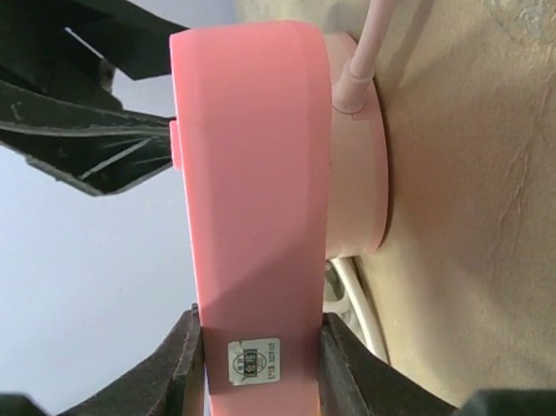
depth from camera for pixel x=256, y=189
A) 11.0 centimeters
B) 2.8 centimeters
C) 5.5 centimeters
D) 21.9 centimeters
A) 11.0 centimeters
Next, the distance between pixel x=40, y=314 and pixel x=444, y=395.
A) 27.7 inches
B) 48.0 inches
A) 27.7 inches
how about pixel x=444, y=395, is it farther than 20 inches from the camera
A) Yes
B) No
B) No
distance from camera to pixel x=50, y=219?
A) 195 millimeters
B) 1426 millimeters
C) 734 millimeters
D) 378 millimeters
C) 734 millimeters
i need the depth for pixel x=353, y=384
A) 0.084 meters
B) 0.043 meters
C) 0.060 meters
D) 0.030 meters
A) 0.084 meters
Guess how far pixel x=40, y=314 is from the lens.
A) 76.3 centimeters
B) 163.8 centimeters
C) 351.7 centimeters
A) 76.3 centimeters
